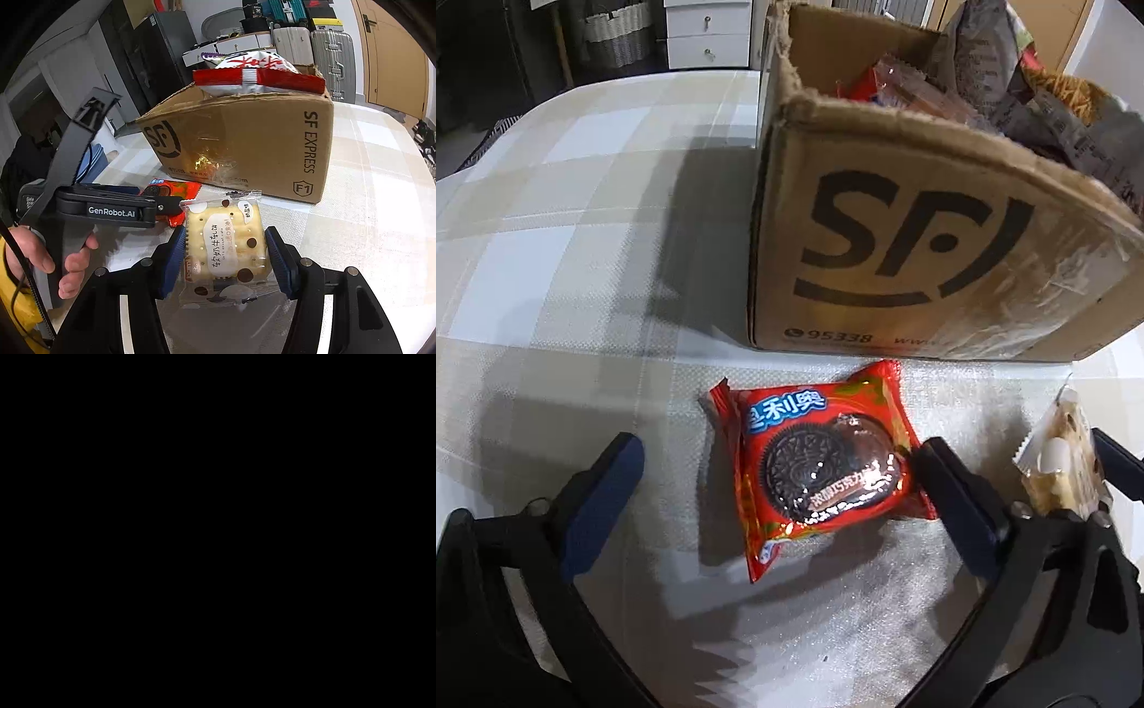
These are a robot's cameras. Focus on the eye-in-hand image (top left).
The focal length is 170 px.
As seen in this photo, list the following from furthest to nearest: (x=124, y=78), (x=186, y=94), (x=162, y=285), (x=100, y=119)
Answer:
(x=124, y=78)
(x=186, y=94)
(x=100, y=119)
(x=162, y=285)

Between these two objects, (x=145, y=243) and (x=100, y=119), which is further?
(x=145, y=243)

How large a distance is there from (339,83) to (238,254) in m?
1.614

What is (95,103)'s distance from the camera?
85mm

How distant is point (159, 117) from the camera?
0.156 meters

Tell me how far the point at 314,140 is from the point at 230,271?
10.6 cm

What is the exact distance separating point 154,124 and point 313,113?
0.158 m

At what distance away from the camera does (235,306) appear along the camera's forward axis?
0.365 ft

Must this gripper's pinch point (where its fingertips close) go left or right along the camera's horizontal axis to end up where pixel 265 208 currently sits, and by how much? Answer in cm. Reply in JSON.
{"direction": "right", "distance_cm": 4.0}

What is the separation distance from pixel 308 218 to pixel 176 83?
223.5 cm

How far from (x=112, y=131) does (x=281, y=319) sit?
4.080 feet

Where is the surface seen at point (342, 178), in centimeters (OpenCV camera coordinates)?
(13.8, -1.2, 16.1)

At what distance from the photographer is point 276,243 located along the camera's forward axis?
9.2 cm

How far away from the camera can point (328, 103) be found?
8.0 cm

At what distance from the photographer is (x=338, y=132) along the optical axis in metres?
0.220

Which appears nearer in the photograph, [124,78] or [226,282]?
[226,282]

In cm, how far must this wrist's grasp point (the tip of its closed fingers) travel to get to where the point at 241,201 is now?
2.9

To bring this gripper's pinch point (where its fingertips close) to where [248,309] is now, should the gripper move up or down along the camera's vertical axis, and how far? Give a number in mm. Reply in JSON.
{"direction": "down", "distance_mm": 58}

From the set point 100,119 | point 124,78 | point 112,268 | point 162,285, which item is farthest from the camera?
point 124,78

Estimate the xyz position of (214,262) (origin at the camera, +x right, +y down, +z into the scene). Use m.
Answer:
(-0.007, 0.048, 0.102)

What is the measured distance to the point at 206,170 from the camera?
189 millimetres

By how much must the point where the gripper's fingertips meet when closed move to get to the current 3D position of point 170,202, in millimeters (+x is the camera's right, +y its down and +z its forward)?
(-54, -23, 27)

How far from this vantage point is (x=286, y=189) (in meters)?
0.154

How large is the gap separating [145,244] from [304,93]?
0.214 metres

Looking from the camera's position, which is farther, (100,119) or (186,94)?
(186,94)

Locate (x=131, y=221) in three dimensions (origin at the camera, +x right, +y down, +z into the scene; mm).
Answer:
(-78, 27, 121)

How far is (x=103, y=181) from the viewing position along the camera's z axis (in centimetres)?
33.3
